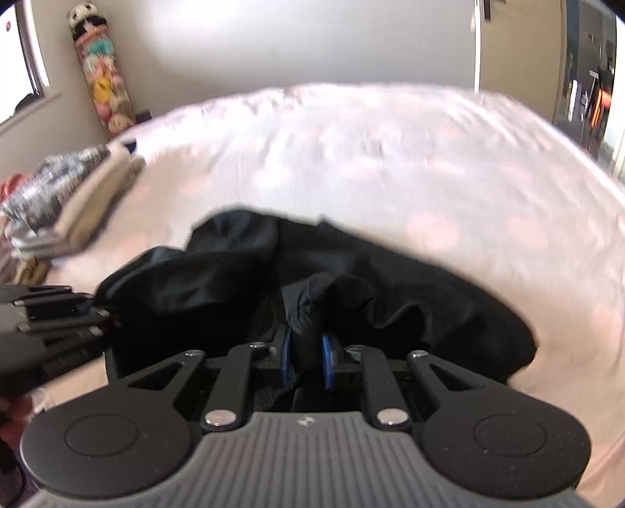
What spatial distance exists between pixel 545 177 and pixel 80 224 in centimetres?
90.5

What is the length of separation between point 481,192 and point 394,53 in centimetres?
156.3

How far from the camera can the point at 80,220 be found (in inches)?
16.96

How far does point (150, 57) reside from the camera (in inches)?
57.53

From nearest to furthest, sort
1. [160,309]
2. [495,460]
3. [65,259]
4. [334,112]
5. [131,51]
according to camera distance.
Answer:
[495,460]
[160,309]
[65,259]
[334,112]
[131,51]

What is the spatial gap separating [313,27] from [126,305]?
1.874 metres

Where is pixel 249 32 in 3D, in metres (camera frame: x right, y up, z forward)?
(-0.371, 1.452, 1.388)

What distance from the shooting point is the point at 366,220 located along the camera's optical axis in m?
0.386

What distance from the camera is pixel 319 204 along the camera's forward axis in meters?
0.425

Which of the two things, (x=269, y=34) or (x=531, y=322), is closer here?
(x=531, y=322)

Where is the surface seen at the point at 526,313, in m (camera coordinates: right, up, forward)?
(0.237, -0.056, 0.249)

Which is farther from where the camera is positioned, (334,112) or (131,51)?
(131,51)

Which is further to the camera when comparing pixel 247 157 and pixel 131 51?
pixel 131 51

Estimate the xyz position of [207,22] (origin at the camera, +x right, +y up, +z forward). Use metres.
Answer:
(-0.657, 1.555, 1.322)

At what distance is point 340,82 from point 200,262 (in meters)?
1.817

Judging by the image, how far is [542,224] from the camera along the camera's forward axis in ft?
1.093

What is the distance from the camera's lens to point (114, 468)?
1.39 inches

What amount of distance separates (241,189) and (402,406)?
0.473m

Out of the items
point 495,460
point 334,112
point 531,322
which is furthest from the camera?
point 334,112

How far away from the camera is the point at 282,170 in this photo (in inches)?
20.18

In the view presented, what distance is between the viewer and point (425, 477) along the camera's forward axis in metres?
0.039

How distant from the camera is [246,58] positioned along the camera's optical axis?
1516 mm

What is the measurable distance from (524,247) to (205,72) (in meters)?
2.050
